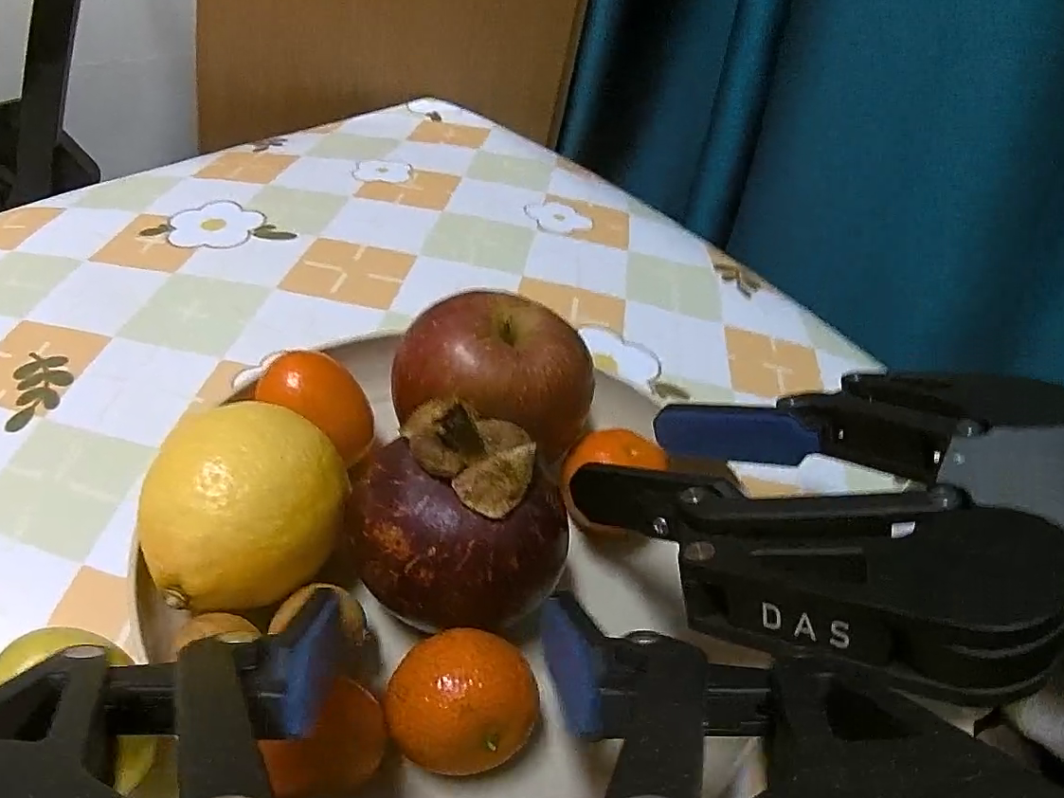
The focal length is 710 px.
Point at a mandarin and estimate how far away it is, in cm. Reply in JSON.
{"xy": [460, 703], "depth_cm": 15.2}
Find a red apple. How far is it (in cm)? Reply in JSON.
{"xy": [492, 362], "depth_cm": 21.3}
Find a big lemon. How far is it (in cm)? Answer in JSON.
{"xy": [241, 504], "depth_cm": 17.3}
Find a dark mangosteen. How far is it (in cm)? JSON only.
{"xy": [454, 537], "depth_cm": 16.9}
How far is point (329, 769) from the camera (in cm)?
14.4
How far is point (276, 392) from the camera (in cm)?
22.2
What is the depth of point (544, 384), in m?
0.215
